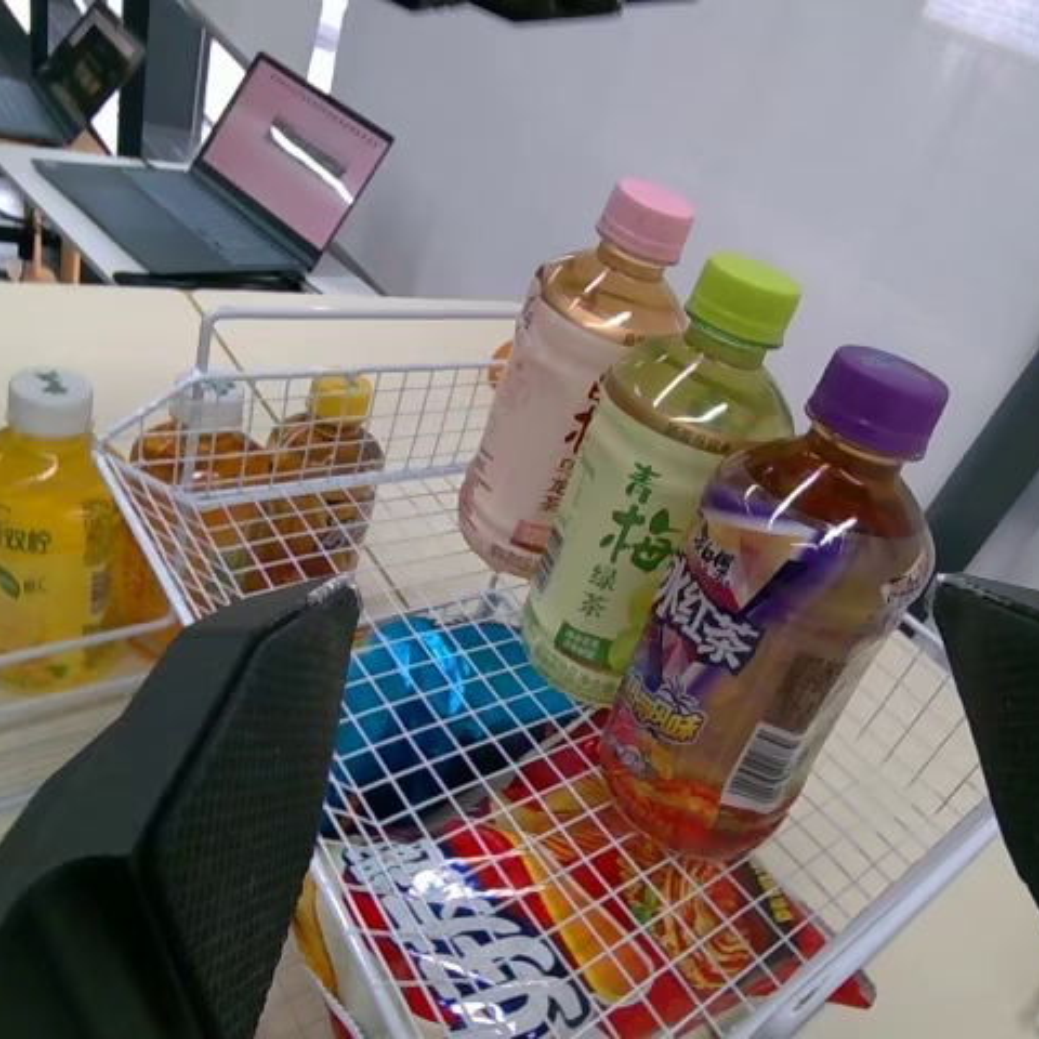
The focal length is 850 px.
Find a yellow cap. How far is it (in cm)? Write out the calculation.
Pixel: (338, 399)
Endpoints: (311, 395), (371, 401)
Apparent size = √((371 − 311)² + (401 − 395)²) = 60 px
True size ≈ 2.8 cm
Distance from the camera = focal length × true size / apparent size = 850 × 2.8 / 60 = 39.7 cm
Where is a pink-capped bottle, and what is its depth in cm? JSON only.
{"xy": [605, 301], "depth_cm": 28.7}
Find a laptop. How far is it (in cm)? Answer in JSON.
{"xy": [282, 172], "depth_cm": 119.3}
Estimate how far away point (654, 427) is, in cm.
23.9
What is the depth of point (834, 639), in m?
0.210
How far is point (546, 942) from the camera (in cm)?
28.0
